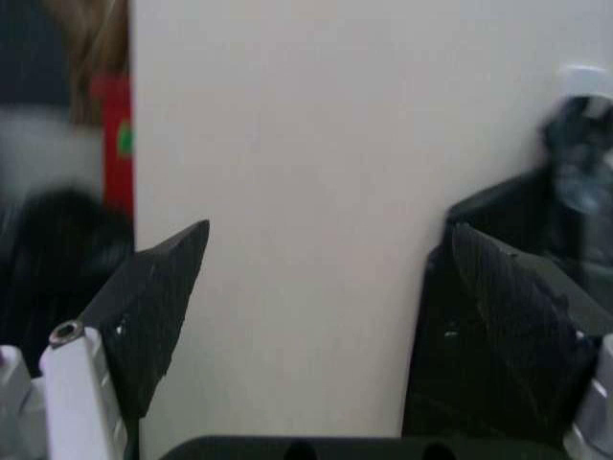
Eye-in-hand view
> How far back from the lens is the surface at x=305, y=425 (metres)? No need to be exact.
It's 0.53 m away.
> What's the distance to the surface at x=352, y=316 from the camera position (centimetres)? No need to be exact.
Maybe 48 cm.
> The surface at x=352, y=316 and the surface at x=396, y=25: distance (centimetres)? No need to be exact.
I get 32 cm.
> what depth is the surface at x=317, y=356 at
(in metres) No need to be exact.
It's about 0.50 m away.
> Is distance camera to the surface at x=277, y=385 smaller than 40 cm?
Nope
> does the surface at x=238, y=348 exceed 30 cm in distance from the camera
Yep
